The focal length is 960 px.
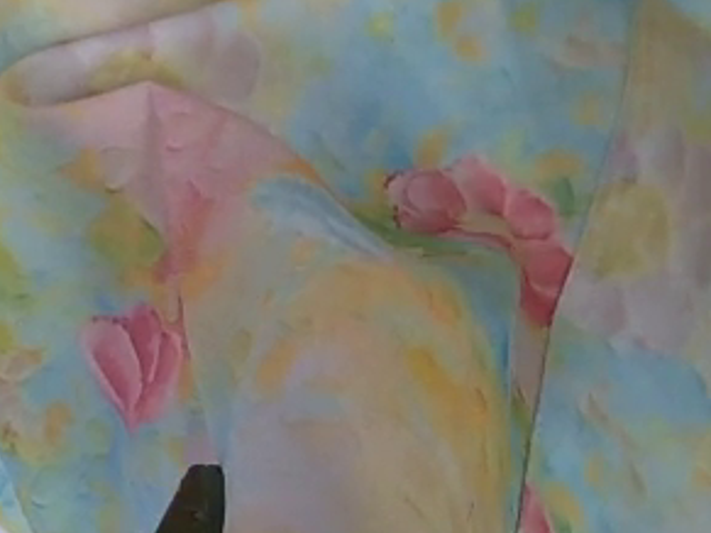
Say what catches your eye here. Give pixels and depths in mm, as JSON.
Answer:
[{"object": "skirt", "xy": [433, 218], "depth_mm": 260}]

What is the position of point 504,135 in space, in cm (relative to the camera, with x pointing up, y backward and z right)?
(3.3, -25.8, 3.7)

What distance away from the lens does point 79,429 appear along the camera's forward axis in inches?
9.38

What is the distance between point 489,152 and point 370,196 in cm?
3.3

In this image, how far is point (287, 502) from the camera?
4.24 inches

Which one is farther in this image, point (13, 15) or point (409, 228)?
point (409, 228)

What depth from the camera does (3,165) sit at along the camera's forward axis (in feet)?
0.76

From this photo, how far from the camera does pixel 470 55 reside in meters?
0.25

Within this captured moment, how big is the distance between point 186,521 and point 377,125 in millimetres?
155

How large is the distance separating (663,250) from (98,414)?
0.15 meters

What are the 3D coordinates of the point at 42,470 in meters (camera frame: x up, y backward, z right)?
(-0.053, -0.242, -0.082)

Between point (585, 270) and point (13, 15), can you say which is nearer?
point (13, 15)

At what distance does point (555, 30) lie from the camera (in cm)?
25.1

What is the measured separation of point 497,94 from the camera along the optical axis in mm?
255

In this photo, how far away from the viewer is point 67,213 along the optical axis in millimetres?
232

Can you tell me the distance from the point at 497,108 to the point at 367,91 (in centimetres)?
3.4

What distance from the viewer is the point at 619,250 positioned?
10.10 inches
